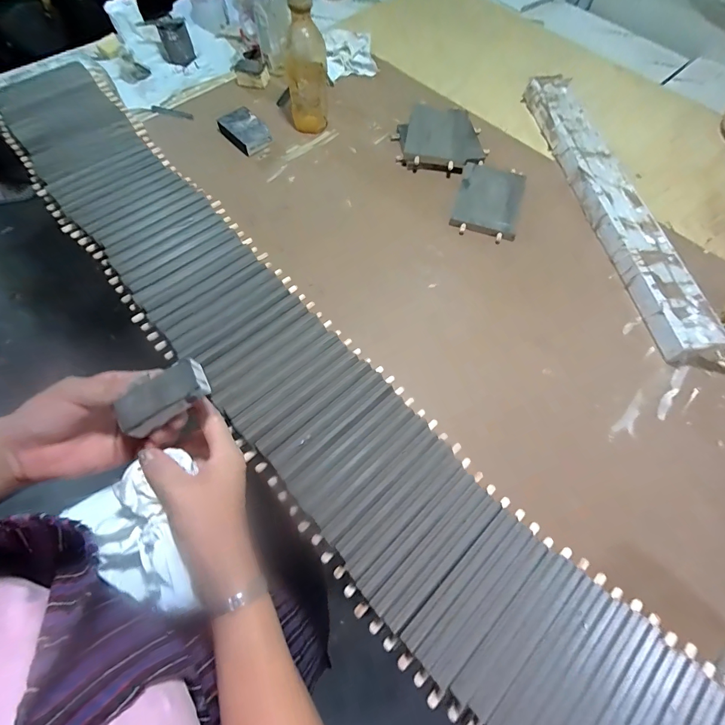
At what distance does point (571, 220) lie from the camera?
2.216 feet

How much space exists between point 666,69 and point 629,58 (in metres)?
0.119

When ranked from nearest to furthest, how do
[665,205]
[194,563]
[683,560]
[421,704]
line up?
[194,563] → [683,560] → [665,205] → [421,704]

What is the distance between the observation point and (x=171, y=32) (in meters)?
0.830

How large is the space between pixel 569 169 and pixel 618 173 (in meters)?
0.083

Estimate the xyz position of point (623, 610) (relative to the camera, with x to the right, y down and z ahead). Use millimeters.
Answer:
(237, 225, 339)

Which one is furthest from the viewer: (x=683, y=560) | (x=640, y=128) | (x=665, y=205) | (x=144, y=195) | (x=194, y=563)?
(x=640, y=128)

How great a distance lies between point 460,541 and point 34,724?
313 millimetres

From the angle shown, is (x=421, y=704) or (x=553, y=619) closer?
(x=553, y=619)

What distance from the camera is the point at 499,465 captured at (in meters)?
0.541

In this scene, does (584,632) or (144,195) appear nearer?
(584,632)

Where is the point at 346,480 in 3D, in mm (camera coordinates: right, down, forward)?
(-16, 121, 384)

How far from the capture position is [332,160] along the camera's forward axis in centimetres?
73.9

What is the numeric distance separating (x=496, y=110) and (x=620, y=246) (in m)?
0.442

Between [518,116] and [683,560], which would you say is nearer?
[683,560]

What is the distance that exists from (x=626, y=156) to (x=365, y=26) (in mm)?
741

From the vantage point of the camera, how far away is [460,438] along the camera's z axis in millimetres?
554

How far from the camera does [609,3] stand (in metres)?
1.019

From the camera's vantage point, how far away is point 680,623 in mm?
417

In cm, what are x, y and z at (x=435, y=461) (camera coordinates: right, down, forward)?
(7.6, 10.4, 39.3)

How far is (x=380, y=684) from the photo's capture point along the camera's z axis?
1.169m

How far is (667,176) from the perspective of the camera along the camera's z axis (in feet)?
2.466

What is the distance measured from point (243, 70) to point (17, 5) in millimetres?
862
